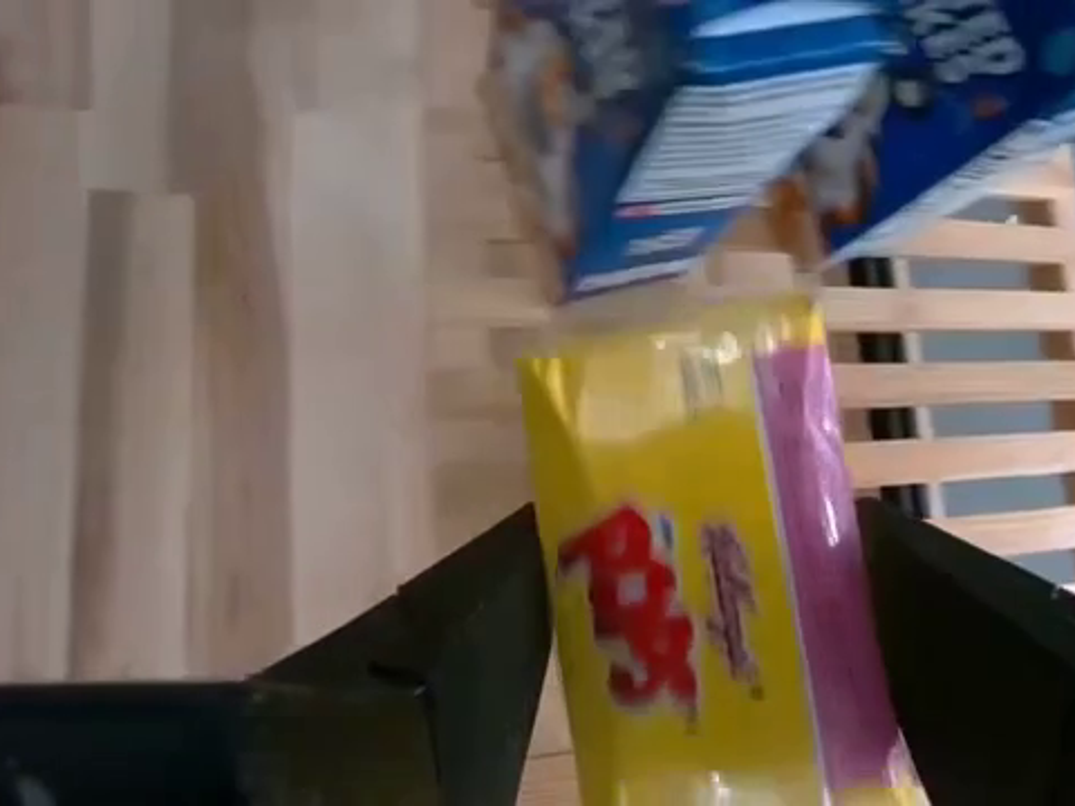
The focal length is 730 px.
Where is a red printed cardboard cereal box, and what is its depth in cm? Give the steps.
Position in the image: (726, 692)
Edges: (554, 595), (857, 548)
Apparent span = √((857 - 554)² + (595 - 548)²) = 307 px
Real span ≈ 3.9 cm
Depth = focal length · real span / apparent span = 730 · 3.9 / 307 = 9.3 cm
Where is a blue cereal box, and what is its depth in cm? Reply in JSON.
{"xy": [661, 99], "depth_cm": 12.4}
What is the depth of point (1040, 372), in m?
0.273
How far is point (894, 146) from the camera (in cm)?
18.9
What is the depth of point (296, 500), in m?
0.342
